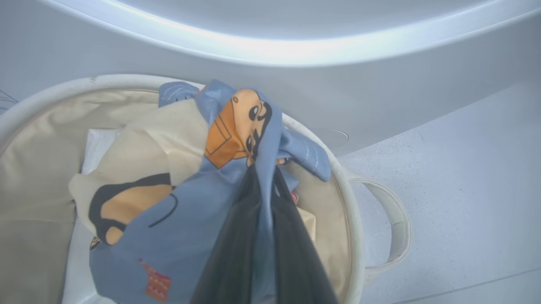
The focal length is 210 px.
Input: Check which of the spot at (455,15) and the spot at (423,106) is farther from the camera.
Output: the spot at (423,106)
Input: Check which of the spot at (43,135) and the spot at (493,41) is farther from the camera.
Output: the spot at (43,135)
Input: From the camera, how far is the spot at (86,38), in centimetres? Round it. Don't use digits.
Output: fifteen centimetres
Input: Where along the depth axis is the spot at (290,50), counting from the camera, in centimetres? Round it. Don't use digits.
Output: seventeen centimetres
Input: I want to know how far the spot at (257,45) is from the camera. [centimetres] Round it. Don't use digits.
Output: seventeen centimetres
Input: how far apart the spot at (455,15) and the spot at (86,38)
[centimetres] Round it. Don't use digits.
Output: twenty-seven centimetres
